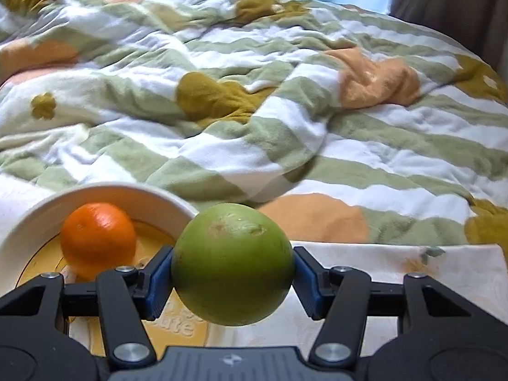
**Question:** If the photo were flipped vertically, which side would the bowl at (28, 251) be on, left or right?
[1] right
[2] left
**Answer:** [2] left

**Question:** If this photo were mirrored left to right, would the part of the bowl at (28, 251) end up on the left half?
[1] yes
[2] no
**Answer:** [2] no

